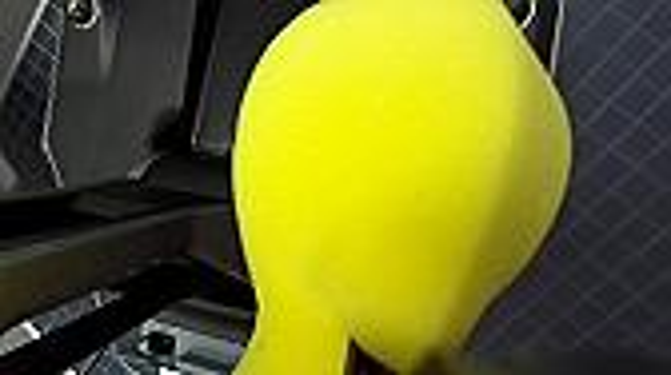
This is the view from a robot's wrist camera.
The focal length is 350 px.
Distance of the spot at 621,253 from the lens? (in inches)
Looks like 23 inches.

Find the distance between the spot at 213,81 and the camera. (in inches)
The depth is 19 inches.

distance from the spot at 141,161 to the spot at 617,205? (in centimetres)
It comes to 72 centimetres.

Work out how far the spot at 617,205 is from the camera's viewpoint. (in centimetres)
The depth is 58 centimetres.

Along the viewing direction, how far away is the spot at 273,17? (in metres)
Approximately 0.47 metres.

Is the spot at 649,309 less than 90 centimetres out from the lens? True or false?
True

